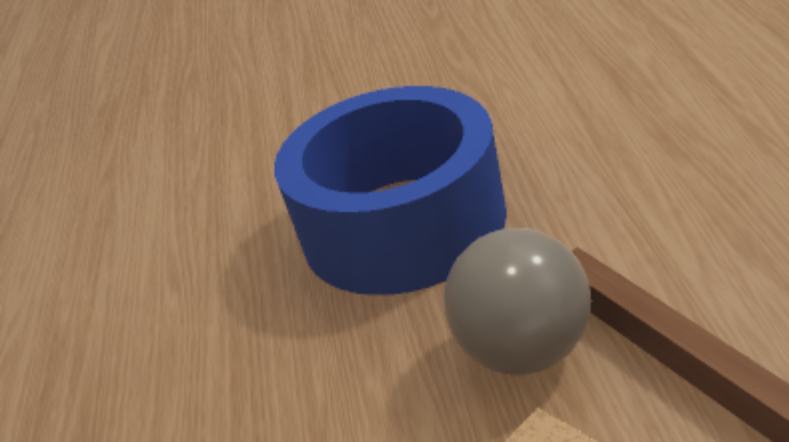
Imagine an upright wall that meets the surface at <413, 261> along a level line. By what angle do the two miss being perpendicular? 90°.
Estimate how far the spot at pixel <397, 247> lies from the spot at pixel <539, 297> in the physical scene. 0.090 m.
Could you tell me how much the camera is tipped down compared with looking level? 36°.
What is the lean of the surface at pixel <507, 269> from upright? 68°.
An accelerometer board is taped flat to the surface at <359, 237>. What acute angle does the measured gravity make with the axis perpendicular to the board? 90°.
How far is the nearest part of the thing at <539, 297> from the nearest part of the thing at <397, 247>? 0.032 m.
